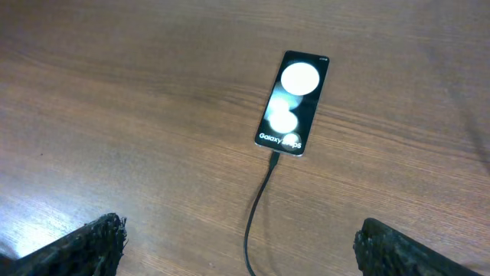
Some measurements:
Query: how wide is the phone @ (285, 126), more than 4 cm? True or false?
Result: true
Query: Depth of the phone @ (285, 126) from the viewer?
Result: Approximately 35.6 cm.
